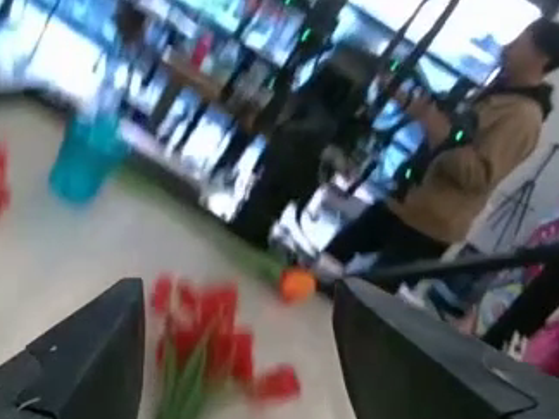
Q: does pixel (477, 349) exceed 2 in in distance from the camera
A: yes
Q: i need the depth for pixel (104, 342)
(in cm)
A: 7 cm
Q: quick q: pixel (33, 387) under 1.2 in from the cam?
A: no
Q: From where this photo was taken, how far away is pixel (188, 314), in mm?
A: 465 mm
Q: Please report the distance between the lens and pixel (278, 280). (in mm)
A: 715 mm
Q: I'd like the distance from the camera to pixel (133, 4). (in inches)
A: 164 in
